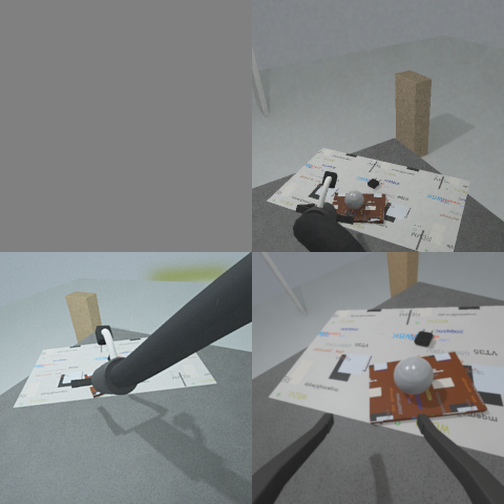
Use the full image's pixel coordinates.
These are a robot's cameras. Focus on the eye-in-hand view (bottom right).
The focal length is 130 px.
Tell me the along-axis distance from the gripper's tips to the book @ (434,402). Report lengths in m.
0.052 m
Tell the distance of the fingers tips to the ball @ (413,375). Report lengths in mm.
74 mm
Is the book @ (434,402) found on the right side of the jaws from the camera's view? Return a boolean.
true
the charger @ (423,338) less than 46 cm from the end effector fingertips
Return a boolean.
true
